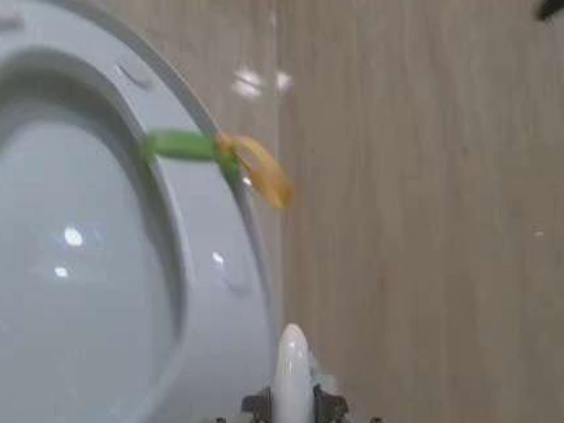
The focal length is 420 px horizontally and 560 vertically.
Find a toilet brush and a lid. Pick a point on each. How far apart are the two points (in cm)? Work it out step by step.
Toilet brush: at (291, 375), depth ~ 19.3 cm
Lid: at (39, 297), depth ~ 37.3 cm
Gap in the image plane ~ 21.8 cm
Depth gap = 37.3 - 19.3 = 18.0 cm
Straight-line distance = sqrt(gap in the image plane**2 + depth gap**2) = sqrt(21.8**2 + 18.0**2) = 28.3 cm
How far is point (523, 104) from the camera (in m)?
0.54
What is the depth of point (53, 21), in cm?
44.6
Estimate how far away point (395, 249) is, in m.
0.69
